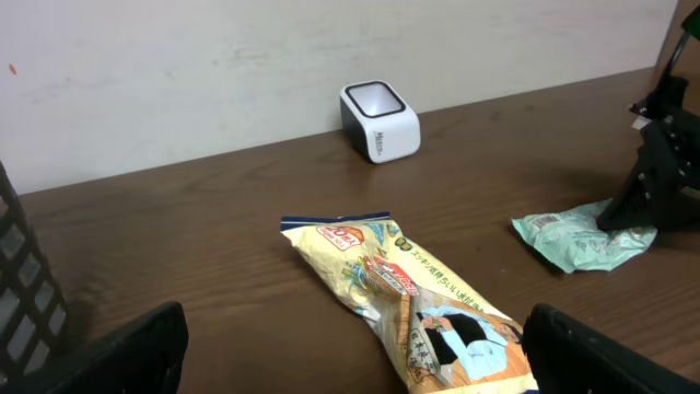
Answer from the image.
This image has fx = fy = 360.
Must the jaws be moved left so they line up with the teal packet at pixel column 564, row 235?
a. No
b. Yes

a.

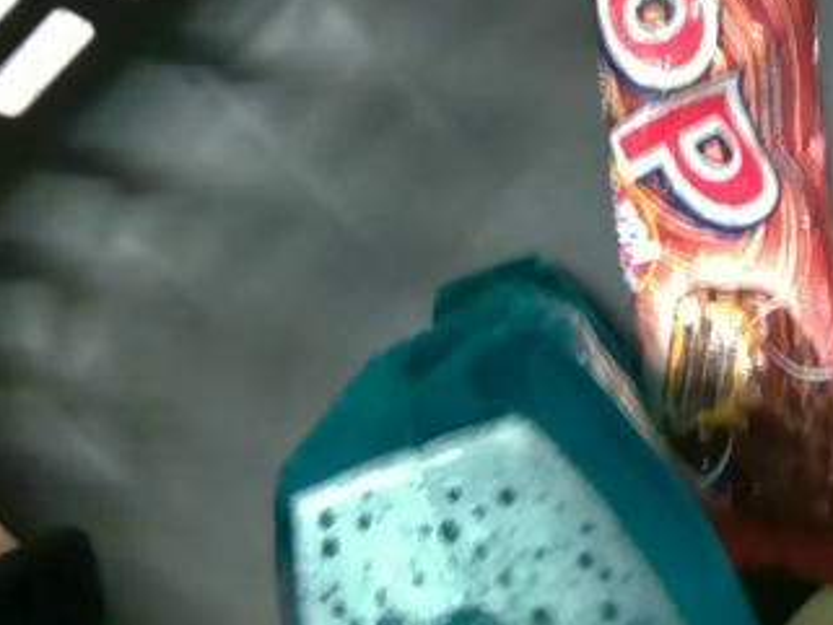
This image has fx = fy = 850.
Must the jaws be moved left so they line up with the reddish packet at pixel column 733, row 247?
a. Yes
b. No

b.

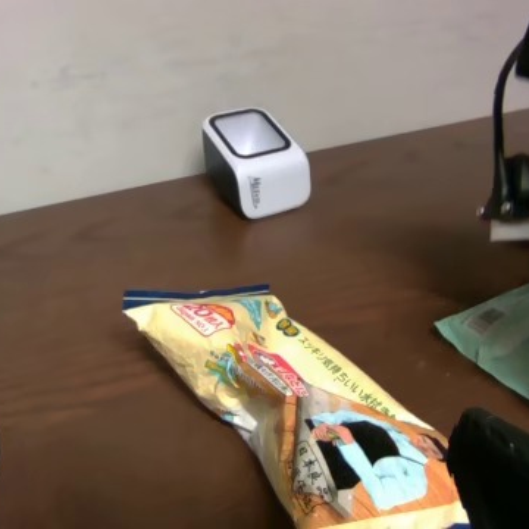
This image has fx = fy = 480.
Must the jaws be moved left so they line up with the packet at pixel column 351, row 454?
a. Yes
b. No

b.

